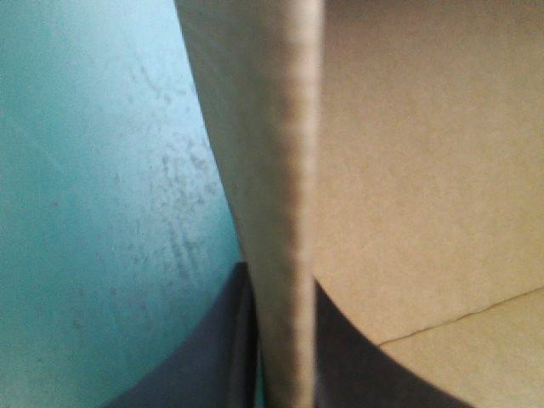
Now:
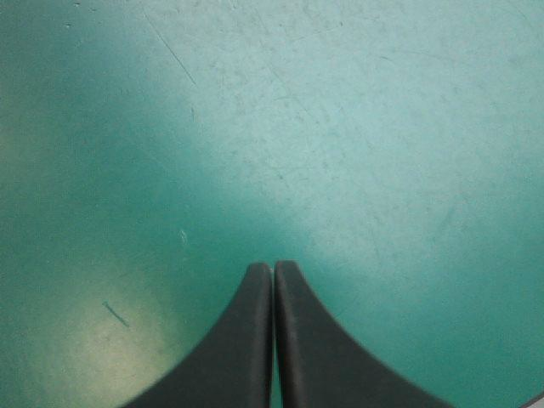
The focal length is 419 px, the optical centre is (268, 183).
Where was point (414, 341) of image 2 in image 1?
out of view
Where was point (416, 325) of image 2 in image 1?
out of view
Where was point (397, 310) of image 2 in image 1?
out of view
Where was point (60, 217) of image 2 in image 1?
out of view
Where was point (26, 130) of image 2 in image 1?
out of view
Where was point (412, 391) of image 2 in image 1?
on the gripper
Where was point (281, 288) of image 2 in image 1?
on the gripper
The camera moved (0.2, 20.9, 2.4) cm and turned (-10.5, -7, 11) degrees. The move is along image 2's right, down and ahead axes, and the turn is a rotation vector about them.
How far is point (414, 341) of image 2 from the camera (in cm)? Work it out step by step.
Same point in image 1: out of view, so can't triangulate
Estimated depth ≈ 22.4 cm
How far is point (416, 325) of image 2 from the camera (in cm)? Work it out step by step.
Same point in image 1: out of view, so can't triangulate
Estimated depth ≈ 22.5 cm
